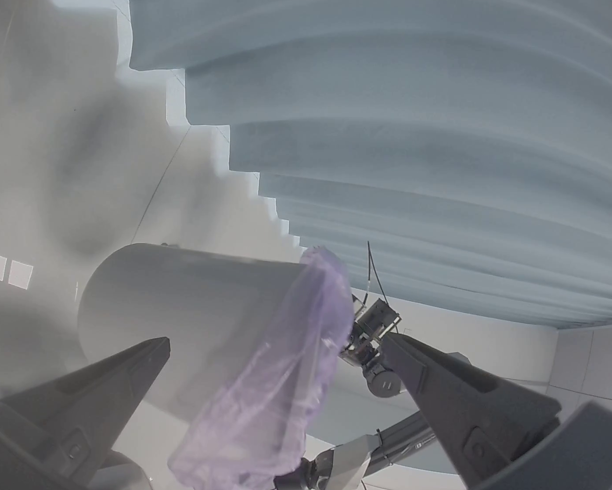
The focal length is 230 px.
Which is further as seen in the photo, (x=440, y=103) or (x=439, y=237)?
(x=439, y=237)

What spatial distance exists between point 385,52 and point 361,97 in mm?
79

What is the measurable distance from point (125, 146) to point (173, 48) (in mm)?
222

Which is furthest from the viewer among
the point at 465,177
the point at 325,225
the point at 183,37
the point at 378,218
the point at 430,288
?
the point at 430,288

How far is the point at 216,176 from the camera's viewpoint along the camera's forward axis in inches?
24.52

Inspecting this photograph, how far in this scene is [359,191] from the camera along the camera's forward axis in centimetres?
67.9

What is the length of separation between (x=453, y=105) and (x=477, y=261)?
76.2 cm

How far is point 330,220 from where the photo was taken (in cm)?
91.6

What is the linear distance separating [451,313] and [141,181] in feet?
8.465

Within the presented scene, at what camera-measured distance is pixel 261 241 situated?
974 mm

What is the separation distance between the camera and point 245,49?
12.10 inches

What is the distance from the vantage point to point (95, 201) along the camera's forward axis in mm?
310

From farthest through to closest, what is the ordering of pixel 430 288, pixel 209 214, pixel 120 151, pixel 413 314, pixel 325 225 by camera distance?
pixel 413 314 > pixel 430 288 > pixel 325 225 > pixel 209 214 > pixel 120 151

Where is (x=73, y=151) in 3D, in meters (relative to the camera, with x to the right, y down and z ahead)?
(-0.397, -0.155, 0.244)

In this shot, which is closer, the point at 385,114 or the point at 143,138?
the point at 385,114

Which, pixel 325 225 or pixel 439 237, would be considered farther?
pixel 325 225

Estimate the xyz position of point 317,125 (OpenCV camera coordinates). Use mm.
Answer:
(32, -280, 496)

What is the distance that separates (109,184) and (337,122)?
0.508 m

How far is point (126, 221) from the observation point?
0.386m

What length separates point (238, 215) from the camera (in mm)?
770

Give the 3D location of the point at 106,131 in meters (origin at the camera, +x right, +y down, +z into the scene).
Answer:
(-0.369, -0.209, 0.291)

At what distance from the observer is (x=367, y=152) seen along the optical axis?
18.94 inches

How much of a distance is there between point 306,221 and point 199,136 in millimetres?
575
